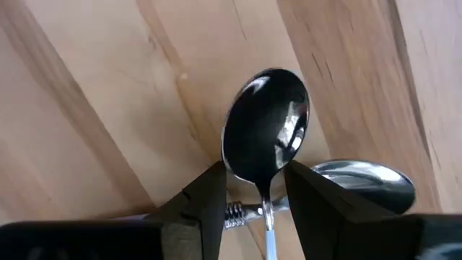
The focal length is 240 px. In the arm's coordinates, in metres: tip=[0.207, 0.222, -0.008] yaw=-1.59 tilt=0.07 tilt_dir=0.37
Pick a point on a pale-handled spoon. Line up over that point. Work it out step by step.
Pale-handled spoon: at (266, 138)
Going straight down, the gripper lands at: (258, 170)
Gap right in the image: about 0.002 m
Gap up in the image: about 0.018 m
Image right, in the arm's axes = (cos(yaw), sin(yaw)) = (cos(-1.59), sin(-1.59)) = (-0.019, -1.000)
Image up, in the arm's axes = (-sin(yaw), cos(yaw)) = (1.000, -0.019)
Move = gap right * image right + gap up * image up = 0.002 * (-0.019, -1.000) + 0.018 * (1.000, -0.019) = (0.018, -0.002) m
New position = tip + move = (0.207, 0.222) + (0.018, -0.002) = (0.225, 0.220) m
Distance to move = sqrt(0.018^2 + (-0.002)^2) = 0.018 m
Lined up before the move (within 0.02 m)? 0.018 < 0.02, so yes
